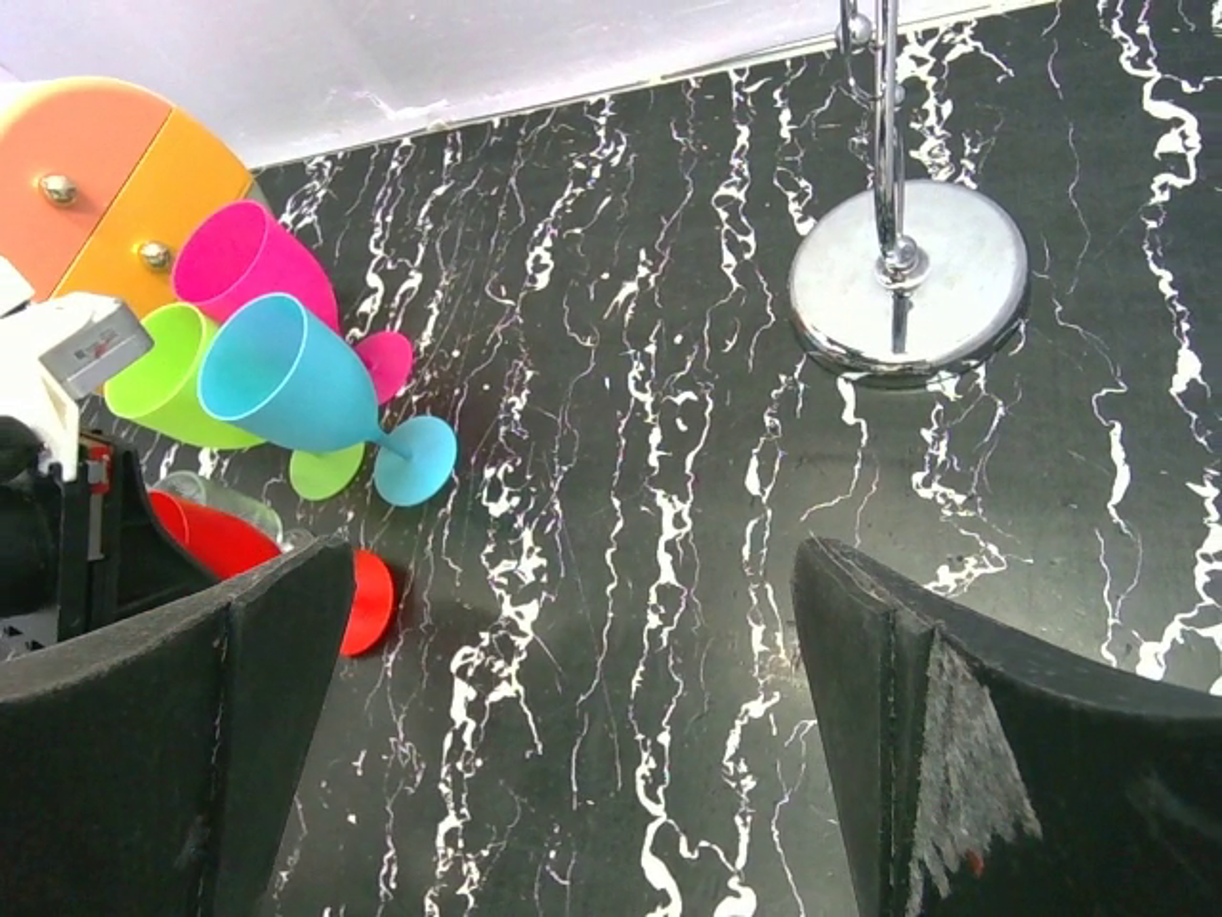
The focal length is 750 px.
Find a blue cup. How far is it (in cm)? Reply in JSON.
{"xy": [316, 396], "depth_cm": 44.0}
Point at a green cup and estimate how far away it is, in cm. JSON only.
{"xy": [155, 396], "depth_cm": 49.7}
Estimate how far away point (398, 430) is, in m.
0.596
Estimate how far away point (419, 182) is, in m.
0.709
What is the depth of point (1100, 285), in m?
0.438
